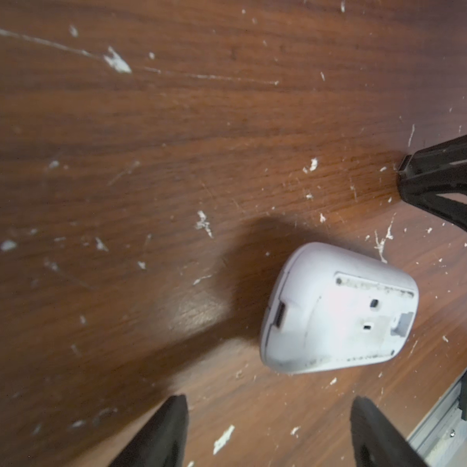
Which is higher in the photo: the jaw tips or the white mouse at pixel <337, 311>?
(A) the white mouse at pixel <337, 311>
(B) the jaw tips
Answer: A
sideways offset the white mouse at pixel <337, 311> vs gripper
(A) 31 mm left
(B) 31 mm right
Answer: B
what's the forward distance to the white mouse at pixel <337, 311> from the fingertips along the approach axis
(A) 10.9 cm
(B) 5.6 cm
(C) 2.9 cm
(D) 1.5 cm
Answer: C
